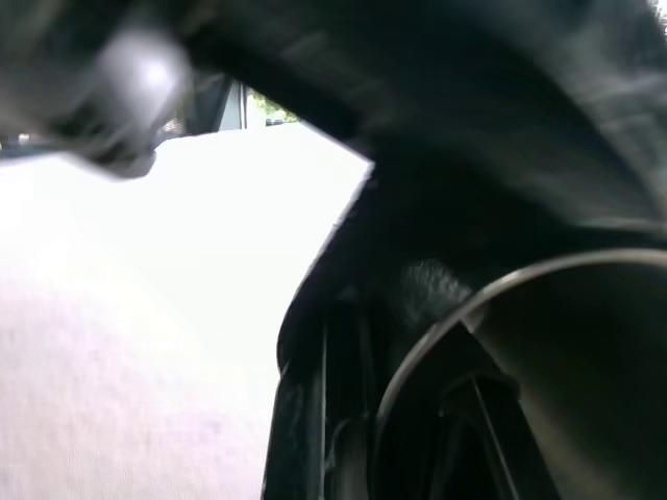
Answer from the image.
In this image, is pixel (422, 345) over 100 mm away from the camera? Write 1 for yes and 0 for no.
0

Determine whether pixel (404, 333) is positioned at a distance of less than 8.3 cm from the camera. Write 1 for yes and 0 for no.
1

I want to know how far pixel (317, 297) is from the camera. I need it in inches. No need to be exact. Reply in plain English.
The depth of pixel (317, 297) is 3 in.

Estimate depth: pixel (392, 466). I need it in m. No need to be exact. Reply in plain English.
Relative to the camera, pixel (392, 466) sits at a depth of 0.06 m.

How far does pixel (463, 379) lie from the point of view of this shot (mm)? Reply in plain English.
The z-distance from the camera to pixel (463, 379) is 62 mm.

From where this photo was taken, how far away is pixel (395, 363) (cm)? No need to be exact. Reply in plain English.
Along the camera's viewing axis, pixel (395, 363) is 6 cm out.

